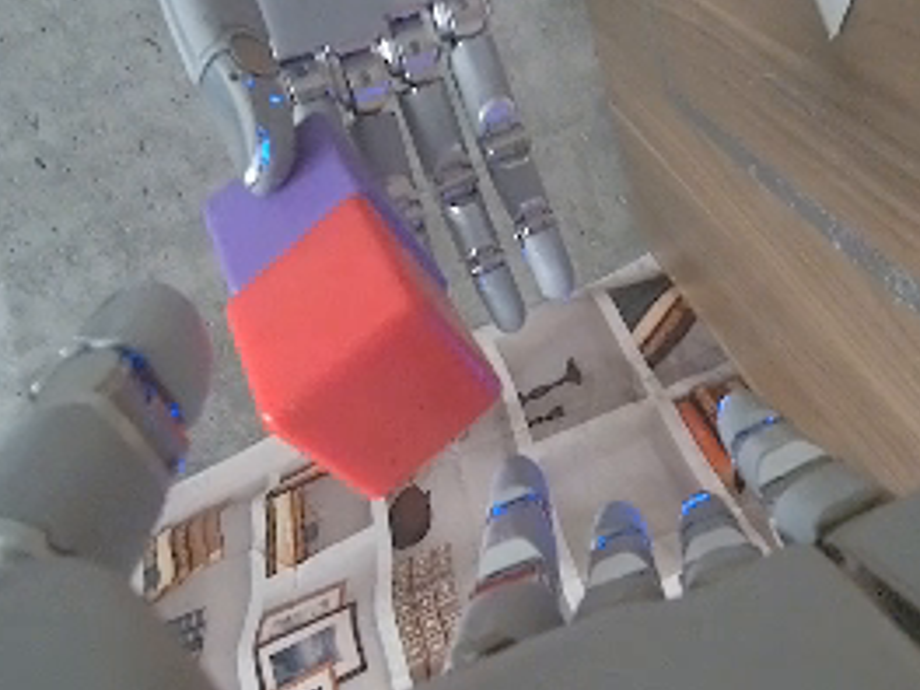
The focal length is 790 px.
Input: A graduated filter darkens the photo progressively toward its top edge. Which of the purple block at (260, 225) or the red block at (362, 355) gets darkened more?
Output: the purple block
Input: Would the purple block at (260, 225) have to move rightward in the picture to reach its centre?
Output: yes
